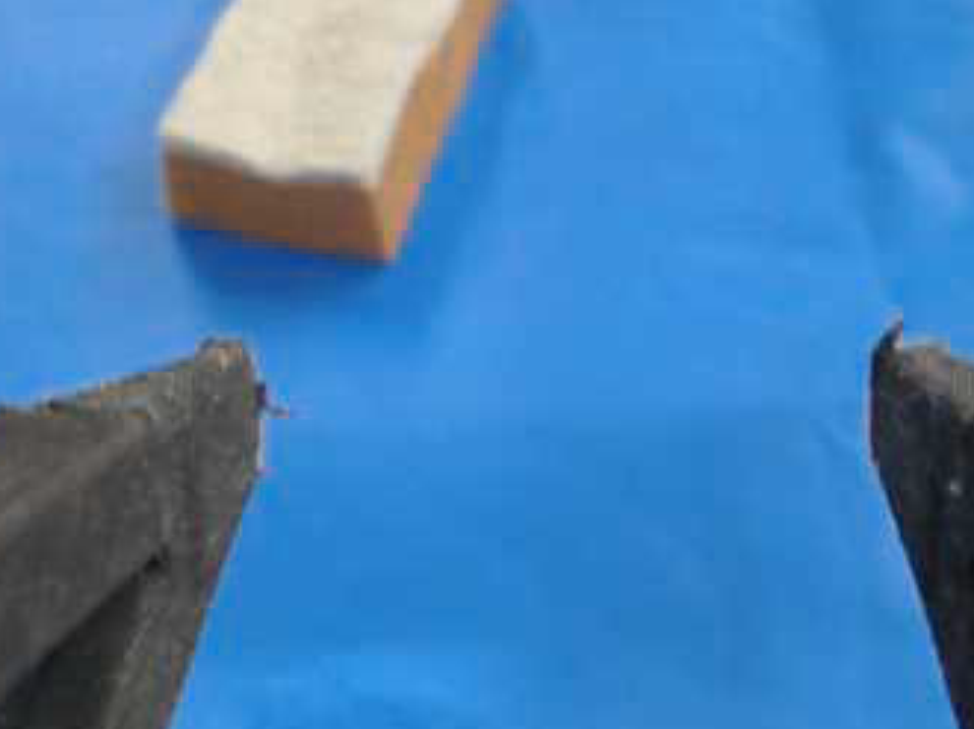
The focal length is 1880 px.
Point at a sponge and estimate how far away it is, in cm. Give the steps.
Pixel: (308, 119)
Edges: (222, 12), (454, 109)
Size in pixels = sqrt((454 - 222)^2 + (109 - 12)^2) = 251 px
Physical size ≈ 6.2 cm
Distance from the camera = focal length * physical size / size in pixels = 1880 * 6.2 / 251 = 46.4 cm
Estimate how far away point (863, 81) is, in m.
0.486
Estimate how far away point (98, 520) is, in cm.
12.7
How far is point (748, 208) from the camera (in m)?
0.461
